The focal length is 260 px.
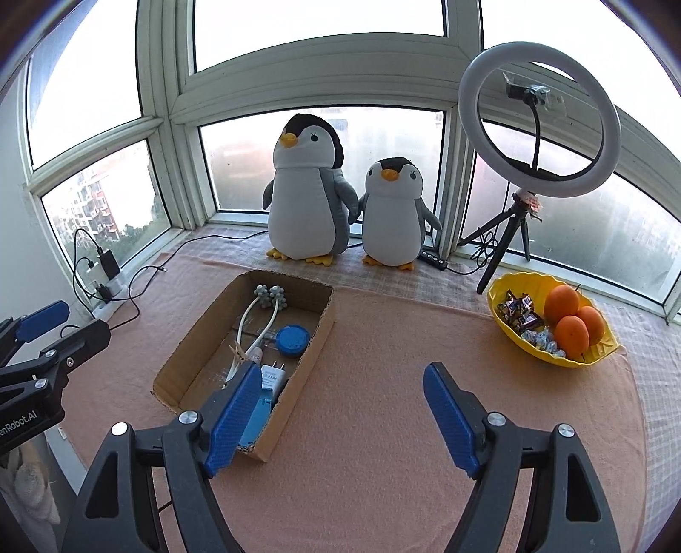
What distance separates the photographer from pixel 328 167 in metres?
0.447

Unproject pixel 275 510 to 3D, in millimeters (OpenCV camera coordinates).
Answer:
(-73, 237, 212)

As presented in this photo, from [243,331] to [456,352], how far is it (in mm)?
334

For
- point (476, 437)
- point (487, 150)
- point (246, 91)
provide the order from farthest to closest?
point (246, 91), point (487, 150), point (476, 437)

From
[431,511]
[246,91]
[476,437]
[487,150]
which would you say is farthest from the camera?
[246,91]

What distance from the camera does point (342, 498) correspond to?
8.86 inches

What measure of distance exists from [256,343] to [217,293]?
19.6 cm

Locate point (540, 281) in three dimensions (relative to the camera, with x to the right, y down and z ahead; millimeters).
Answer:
(394, -28, 412)

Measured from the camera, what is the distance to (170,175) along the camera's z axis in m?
0.579

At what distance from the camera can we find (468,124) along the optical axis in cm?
29.9

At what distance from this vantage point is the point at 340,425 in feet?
0.963

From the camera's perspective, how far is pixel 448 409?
8.3 cm

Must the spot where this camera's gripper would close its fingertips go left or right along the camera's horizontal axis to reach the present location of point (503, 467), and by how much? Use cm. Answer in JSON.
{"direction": "right", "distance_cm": 4.3}

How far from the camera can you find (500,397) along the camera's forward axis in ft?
0.984

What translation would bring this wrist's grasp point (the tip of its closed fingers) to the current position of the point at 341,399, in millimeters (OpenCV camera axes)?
(-2, 97, 192)

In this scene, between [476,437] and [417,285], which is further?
[417,285]

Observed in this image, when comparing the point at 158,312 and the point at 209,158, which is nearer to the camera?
the point at 158,312

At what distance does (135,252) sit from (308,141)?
571mm

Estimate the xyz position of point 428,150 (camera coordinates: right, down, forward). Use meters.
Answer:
(0.175, -0.291, 0.450)

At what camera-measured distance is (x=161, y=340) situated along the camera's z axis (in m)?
0.391

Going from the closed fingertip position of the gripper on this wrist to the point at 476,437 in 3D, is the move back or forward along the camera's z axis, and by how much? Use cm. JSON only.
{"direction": "back", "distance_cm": 6.4}

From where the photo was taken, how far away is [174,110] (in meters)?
0.456

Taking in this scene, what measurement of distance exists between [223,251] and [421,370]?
1.713 ft

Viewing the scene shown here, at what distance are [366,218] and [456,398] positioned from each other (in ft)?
1.446

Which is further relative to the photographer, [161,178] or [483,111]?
[161,178]

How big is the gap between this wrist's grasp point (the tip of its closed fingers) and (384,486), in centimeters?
20.9

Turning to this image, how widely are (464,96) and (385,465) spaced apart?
0.489 meters
